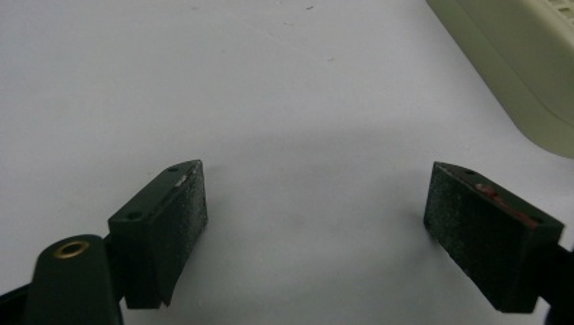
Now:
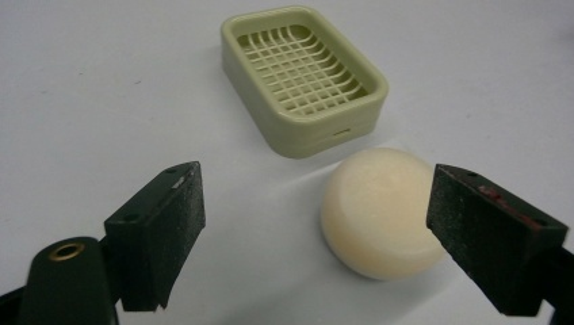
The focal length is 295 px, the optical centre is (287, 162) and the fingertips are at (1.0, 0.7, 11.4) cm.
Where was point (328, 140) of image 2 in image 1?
out of view
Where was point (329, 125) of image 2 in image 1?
out of view
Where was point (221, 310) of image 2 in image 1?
out of view
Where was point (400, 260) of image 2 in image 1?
out of view
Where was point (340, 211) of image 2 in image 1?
out of view
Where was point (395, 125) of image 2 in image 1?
out of view
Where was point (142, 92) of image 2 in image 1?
[316, 22]
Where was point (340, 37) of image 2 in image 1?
out of view
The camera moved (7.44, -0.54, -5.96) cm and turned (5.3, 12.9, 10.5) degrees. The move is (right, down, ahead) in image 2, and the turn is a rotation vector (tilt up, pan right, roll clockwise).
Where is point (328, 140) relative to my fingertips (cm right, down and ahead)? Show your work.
In image 1: out of view, so can't triangulate
Depth ~ 19.2 cm
Right of the camera = (x - centre x) * depth / focal length = (328 - 287) * 19.2 / 295 = 2.7 cm
Down from the camera = (y - centre y) * depth / focal length = (140 - 162) * 19.2 / 295 = -1.4 cm
Offset = (right, down, depth) - fingertips = (2.7, -1.4, 19.2) - (1.0, 0.7, 11.4) = (1.7, -2.1, 7.8) cm
Between the fingers? no
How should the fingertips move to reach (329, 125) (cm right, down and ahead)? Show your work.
In image 1: out of view, so can't triangulate
Depth ~ 18.1 cm
Right of the camera = (x - centre x) * depth / focal length = (329 - 287) * 18.1 / 295 = 2.6 cm
Down from the camera = (y - centre y) * depth / focal length = (125 - 162) * 18.1 / 295 = -2.3 cm
Offset = (right, down, depth) - fingertips = (2.6, -2.3, 18.1) - (1.0, 0.7, 11.4) = (1.6, -3.0, 6.7) cm
Between the fingers? no
